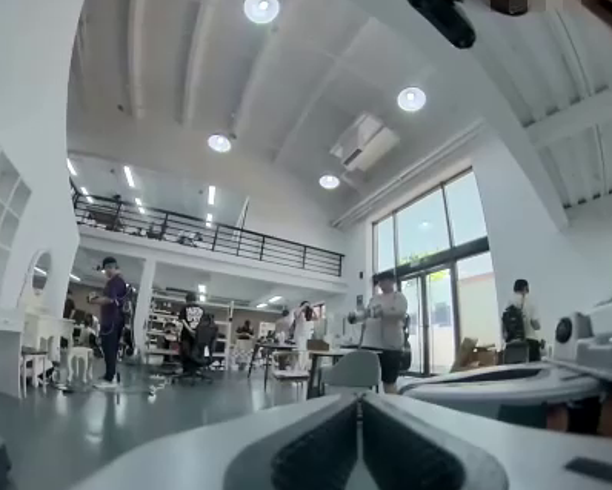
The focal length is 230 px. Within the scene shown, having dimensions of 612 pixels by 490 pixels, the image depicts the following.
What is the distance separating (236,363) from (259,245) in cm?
296.4

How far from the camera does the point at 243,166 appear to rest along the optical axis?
632.0 centimetres

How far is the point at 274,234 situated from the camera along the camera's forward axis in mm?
6248

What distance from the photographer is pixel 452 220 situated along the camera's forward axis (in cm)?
391.5

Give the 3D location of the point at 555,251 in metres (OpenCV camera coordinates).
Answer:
(3.121, -0.052, 1.907)

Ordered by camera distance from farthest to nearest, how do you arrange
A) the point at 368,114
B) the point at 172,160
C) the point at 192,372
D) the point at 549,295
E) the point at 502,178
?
the point at 172,160
the point at 368,114
the point at 192,372
the point at 502,178
the point at 549,295

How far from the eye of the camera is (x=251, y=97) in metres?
4.752

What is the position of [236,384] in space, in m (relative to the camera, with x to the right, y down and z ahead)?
(-1.206, 2.174, 3.327)

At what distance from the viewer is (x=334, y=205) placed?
284.99 inches

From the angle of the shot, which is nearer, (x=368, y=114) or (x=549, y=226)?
(x=549, y=226)

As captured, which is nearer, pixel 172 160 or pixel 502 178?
pixel 502 178

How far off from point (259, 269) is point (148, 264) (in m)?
2.426

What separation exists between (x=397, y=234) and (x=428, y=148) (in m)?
2.090

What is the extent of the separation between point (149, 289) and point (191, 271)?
45.83 inches

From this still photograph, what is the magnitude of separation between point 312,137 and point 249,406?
5502mm

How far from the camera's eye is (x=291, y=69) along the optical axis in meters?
4.219

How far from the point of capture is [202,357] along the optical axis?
3189 millimetres

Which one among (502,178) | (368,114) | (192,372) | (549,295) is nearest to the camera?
(549,295)

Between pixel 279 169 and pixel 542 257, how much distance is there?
6398 mm

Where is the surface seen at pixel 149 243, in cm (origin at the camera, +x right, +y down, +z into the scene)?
(-334.8, -11.3, 475.3)

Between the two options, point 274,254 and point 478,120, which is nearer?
point 478,120

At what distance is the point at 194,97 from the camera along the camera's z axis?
4941mm

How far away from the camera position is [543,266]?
79.43 inches
